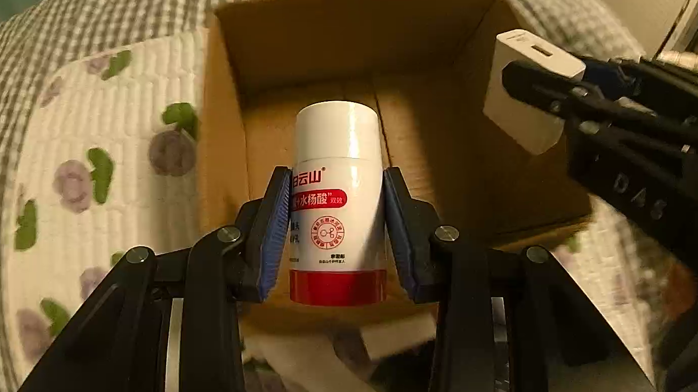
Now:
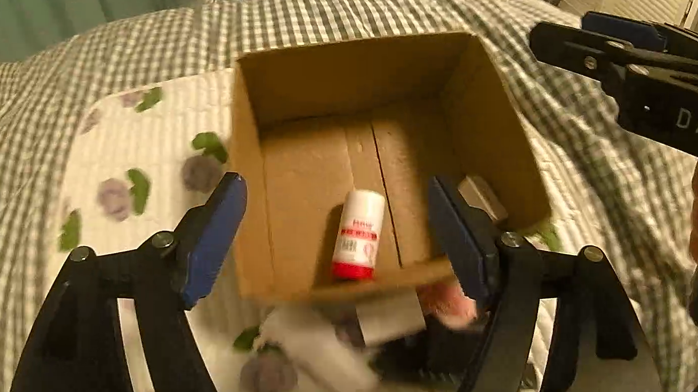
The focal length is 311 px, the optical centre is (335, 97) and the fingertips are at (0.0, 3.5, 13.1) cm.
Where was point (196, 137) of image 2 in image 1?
[167, 108]
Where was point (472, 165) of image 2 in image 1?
[492, 147]
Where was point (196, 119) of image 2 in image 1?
[168, 87]
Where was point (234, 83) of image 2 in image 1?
[211, 41]
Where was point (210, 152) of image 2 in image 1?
[182, 126]
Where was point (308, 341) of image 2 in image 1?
[301, 357]
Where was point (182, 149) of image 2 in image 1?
[150, 123]
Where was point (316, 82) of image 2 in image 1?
[312, 41]
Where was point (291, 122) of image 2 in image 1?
[280, 89]
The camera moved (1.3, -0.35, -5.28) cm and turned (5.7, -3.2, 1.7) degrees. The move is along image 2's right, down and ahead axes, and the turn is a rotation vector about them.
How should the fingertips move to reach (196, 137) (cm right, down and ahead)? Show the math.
Same point in image 1: (167, 108)
Lens distortion: too large to triangulate
Depth ≈ 31.6 cm
Right of the camera ≈ -15.4 cm
Down from the camera ≈ 4.4 cm
Offset = (right, down, depth) - fingertips = (-15.4, 4.4, 31.6) - (0.0, 3.5, 13.1) = (-15.4, 0.9, 18.5) cm
Between the fingers? no
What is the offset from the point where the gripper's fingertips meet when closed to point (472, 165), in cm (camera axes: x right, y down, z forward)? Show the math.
Same point in image 1: (492, 147)
Lens distortion: noticeable, but triangulation still works here
With the camera's turn undone = (492, 147) rotated by (-5.7, 3.2, -1.7) degrees = (520, 176)
Disparity in x = 520 - 472 = 48 px
Pixels from centre = 520 - 335 = 185 px
Depth = (focal length × move right - pixels from centre × move ahead) / disparity = (311 × 1.3 - 185 × (-5.28)) / 48 = (404.3 - (-976.8)) / 48 = 1381.1 / 48 = 28.8 cm
Right of the camera ≈ 13.9 cm
Down from the camera ≈ 6.9 cm
Offset = (right, down, depth) - fingertips = (13.9, 6.9, 28.8) - (0.0, 3.5, 13.1) = (13.9, 3.4, 15.7) cm
Between the fingers? no
